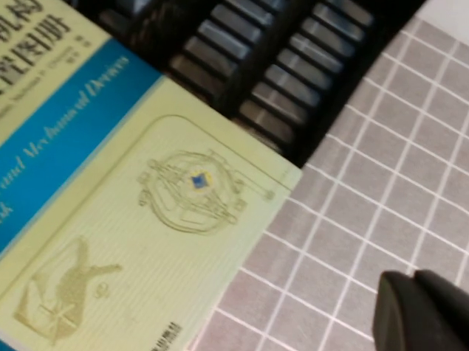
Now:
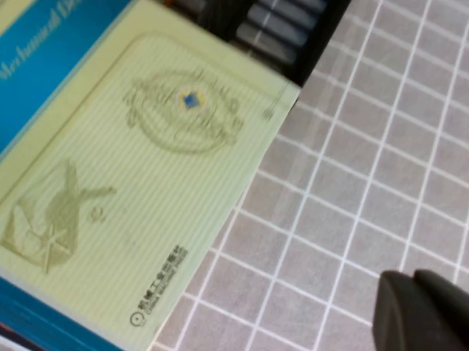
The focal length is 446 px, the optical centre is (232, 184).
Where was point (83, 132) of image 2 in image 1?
[97, 209]
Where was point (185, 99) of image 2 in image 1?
[194, 179]
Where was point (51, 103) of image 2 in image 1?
[69, 180]
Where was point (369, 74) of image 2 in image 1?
[373, 136]
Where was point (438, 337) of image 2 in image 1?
on the gripper
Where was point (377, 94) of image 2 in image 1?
[379, 155]
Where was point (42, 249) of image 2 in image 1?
[51, 323]
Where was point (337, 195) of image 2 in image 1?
[333, 255]
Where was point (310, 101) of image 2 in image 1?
[314, 160]
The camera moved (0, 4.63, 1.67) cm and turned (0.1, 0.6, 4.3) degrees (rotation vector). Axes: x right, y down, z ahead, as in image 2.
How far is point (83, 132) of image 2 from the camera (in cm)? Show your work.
Match in image 1: (97, 209)
Lens distortion: small
Without the rotation = (97, 209) rotated by (-0.1, -0.6, -4.3) degrees = (94, 220)
Shift in y = 220 − 132 = 88 px
Pixels from centre = 220 − 184 = 36 px
Depth = (focal length × move down − pixels from centre × move ahead) ÷ shift = (446 × 4.63 − 36 × 1.67) ÷ 88 = (2064.98 − 60.12) ÷ 88 = 2004.86 ÷ 88 = 22.8 cm
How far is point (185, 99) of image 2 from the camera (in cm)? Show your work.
Match in image 1: (194, 179)
Lens distortion: small
Without the rotation = (194, 179) rotated by (-0.1, -0.6, -4.3) degrees = (189, 183)
Shift in y = 183 − 99 = 84 px
Pixels from centre = 183 − 184 = -1 px
Depth = (focal length × move down − pixels from centre × move ahead) ÷ shift = (446 × 4.63 − (-1) × 1.67) ÷ 84 = (2064.98 − (-1.67)) ÷ 84 = 2066.65 ÷ 84 = 24.6 cm
